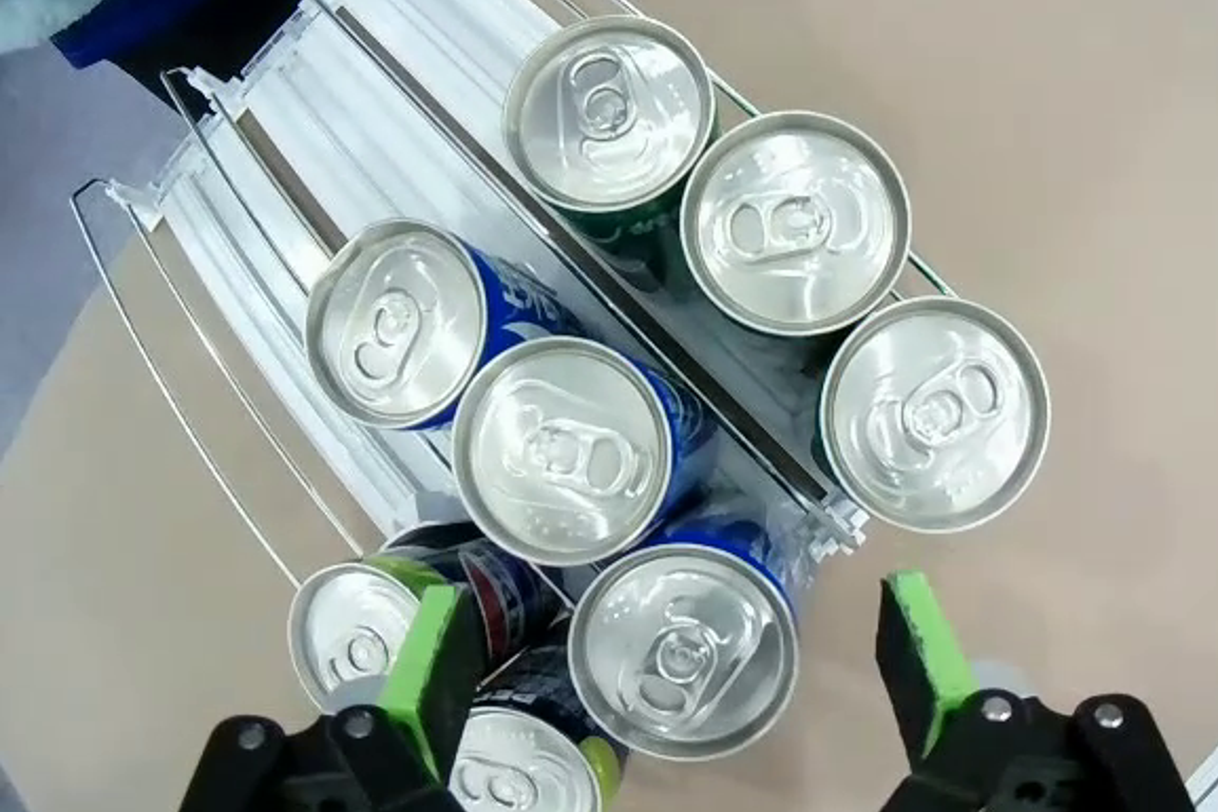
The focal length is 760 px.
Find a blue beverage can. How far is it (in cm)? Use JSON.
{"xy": [579, 443], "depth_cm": 16.7}
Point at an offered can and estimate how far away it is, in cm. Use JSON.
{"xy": [410, 308], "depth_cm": 17.8}
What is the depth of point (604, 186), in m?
0.175
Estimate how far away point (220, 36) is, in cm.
35.7
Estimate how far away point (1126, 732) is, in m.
0.081
